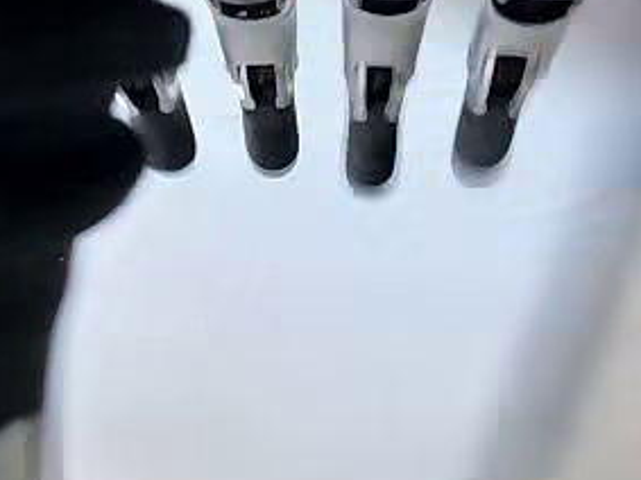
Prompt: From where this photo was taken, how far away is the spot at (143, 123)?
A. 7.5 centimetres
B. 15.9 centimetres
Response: B. 15.9 centimetres

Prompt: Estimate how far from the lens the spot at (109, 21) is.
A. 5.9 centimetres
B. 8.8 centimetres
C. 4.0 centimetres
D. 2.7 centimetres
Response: A. 5.9 centimetres

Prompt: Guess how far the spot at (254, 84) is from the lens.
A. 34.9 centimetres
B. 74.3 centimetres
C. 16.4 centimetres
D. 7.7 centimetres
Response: C. 16.4 centimetres

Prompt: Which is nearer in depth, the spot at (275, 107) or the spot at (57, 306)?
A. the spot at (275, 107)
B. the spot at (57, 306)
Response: B. the spot at (57, 306)

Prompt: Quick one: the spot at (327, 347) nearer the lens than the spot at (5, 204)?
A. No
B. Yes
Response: A. No

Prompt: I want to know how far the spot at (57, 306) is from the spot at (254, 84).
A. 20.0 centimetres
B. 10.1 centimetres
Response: B. 10.1 centimetres

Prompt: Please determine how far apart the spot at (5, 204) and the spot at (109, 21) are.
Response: 1.7 centimetres

